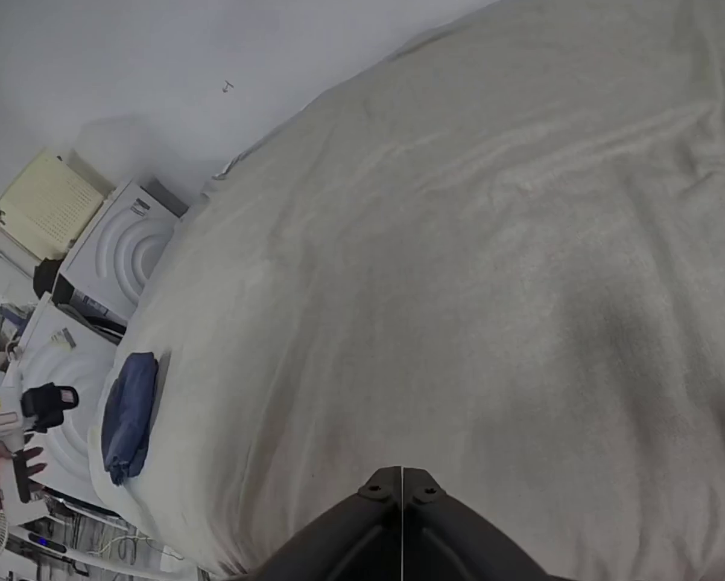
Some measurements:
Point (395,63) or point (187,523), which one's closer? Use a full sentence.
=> Of point (187,523) and point (395,63), the camera is closer to point (187,523).
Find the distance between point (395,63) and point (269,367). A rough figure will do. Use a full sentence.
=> The segment joining point (395,63) and point (269,367) has a length of 0.74 m.
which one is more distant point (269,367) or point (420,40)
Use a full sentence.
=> Comparing point (420,40) and point (269,367), the more distant object is point (420,40).
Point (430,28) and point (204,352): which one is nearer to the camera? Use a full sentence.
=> Comparing how far point (430,28) and point (204,352) are from the camera, the nearer is point (204,352).
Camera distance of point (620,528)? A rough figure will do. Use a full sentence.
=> Point (620,528) is at a depth of 0.09 m.
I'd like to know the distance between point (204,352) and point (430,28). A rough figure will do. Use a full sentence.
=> Point (430,28) lies at a distance from point (204,352) of about 1.05 m.
